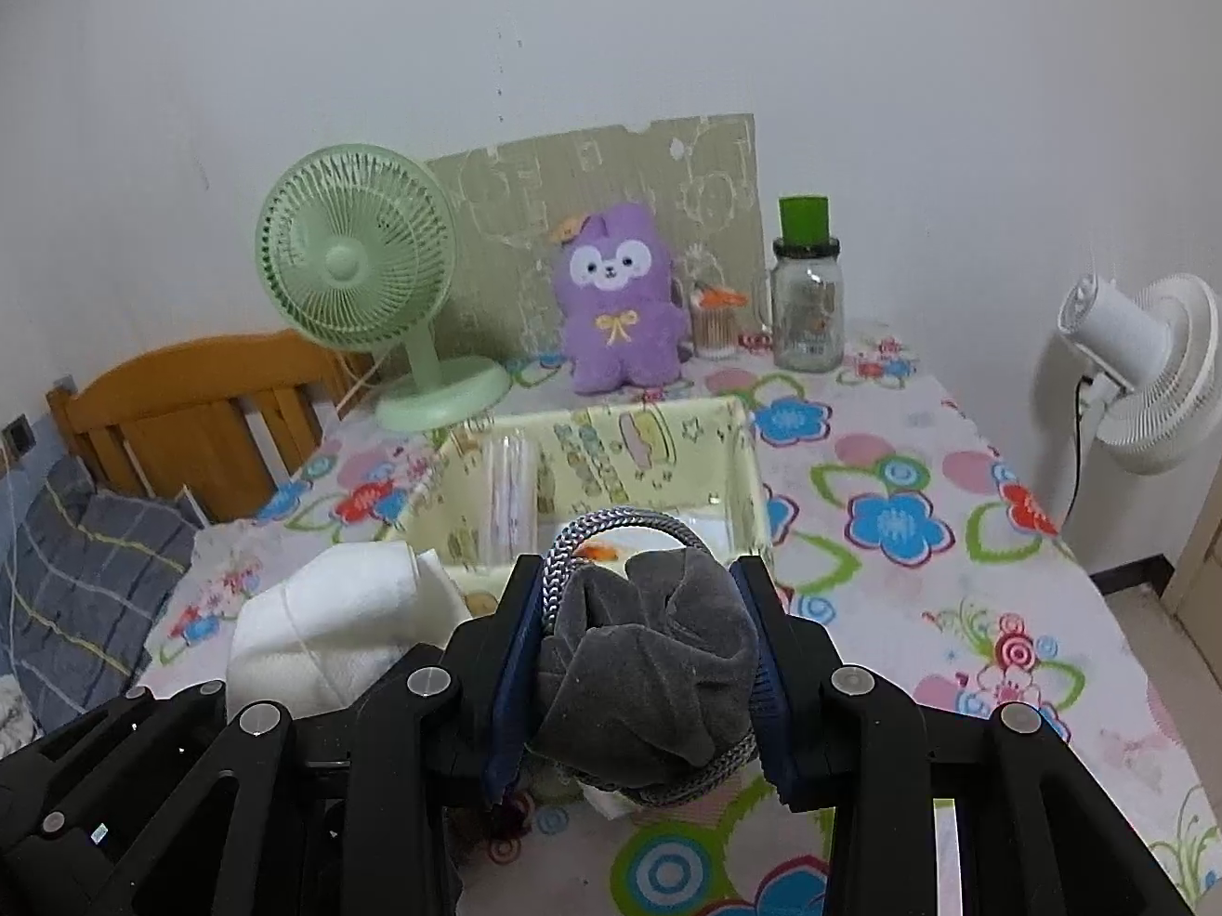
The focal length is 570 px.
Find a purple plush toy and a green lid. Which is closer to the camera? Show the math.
Purple plush toy: at (624, 330), depth: about 59.7 cm
Green lid: at (806, 212), depth: about 52.9 cm
Depths: 52.9 < 59.7
Closer to the camera: green lid
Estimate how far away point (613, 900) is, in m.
0.186
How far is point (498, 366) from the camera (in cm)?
68.9
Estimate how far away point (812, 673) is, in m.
0.080
